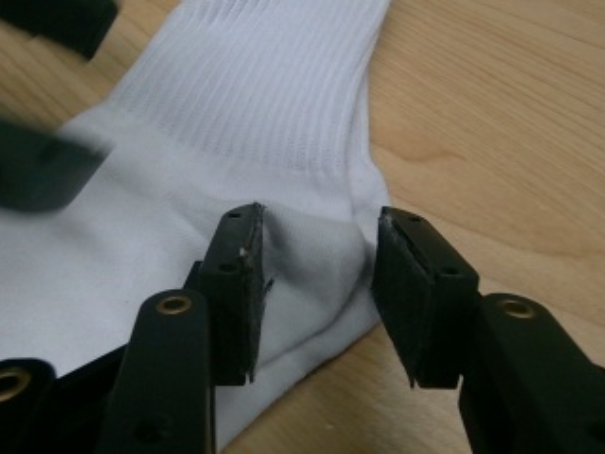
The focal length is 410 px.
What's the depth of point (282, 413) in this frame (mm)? 98
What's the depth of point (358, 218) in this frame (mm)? 105
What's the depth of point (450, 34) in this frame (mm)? 162
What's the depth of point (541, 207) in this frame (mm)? 129
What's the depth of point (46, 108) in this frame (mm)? 131
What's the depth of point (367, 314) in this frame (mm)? 96
